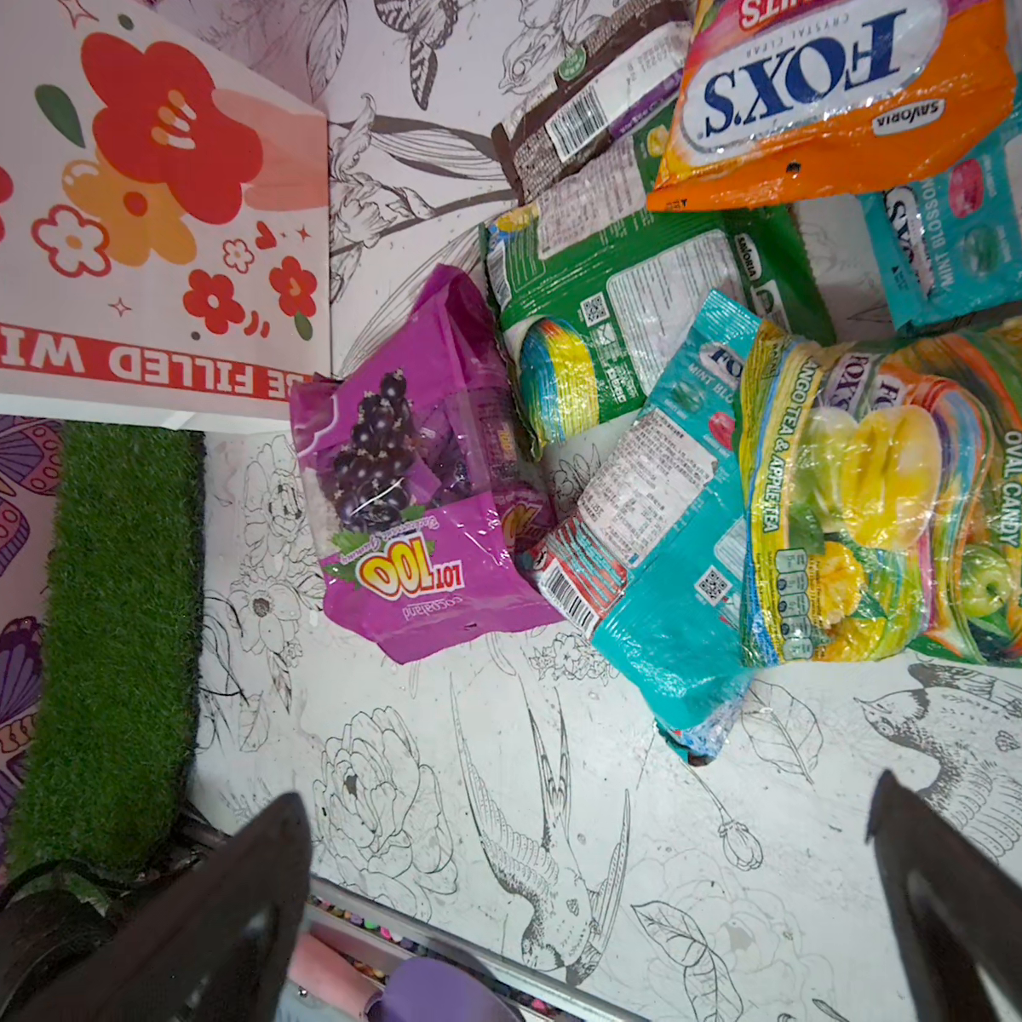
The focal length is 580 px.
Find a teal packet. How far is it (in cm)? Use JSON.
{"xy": [640, 562], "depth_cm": 25.6}
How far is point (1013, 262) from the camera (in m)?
0.203
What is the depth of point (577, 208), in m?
0.288
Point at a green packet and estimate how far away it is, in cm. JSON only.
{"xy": [1009, 491], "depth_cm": 19.1}
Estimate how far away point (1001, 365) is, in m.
0.193
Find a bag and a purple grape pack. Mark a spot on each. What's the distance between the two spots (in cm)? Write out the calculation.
Bag: at (839, 97), depth ~ 21.0 cm
Purple grape pack: at (425, 502), depth ~ 28.4 cm
Gap in the image plane ~ 22.0 cm
Depth gap = 28.4 - 21.0 = 7.4 cm
Distance = sqrt(gap in the image plane**2 + depth gap**2) = sqrt(22.0**2 + 7.4**2) = 23.2 cm
